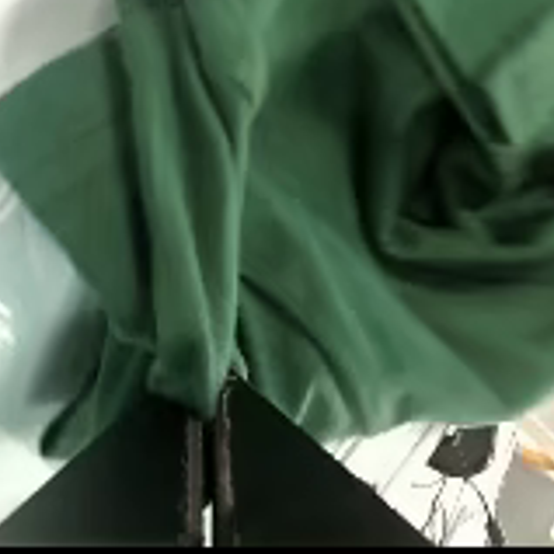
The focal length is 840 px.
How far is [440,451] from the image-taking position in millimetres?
667

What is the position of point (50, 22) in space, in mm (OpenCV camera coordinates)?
(-44, -50, 160)

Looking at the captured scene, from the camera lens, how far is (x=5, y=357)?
203 mm

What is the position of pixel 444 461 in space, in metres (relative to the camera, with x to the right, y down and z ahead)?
(0.131, 0.145, 0.671)

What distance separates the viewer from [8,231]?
0.596 ft

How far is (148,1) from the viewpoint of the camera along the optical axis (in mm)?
171

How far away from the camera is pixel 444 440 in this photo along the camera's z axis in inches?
26.08

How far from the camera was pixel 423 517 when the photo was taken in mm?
839

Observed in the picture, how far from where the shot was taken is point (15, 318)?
7.82 inches

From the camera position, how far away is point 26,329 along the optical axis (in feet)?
0.67

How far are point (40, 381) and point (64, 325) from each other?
17 millimetres

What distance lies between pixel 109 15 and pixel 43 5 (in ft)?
0.07

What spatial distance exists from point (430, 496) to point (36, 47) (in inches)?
28.41

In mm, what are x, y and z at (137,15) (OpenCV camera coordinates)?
(-28, -53, 167)

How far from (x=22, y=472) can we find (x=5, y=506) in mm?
12

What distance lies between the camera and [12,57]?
15.7cm
